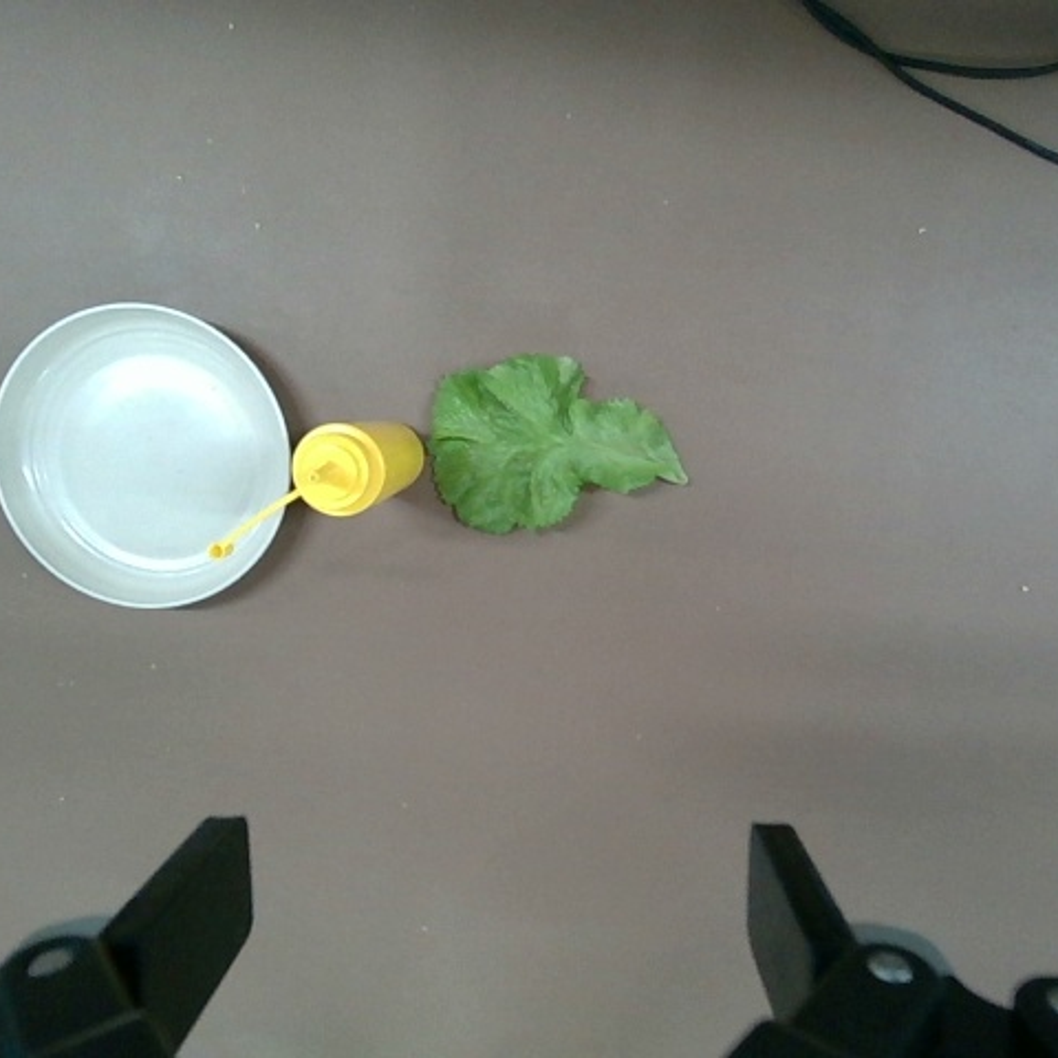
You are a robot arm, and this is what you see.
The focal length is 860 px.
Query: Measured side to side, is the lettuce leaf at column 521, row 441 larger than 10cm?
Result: yep
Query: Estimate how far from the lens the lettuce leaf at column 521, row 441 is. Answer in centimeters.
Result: 56.1cm
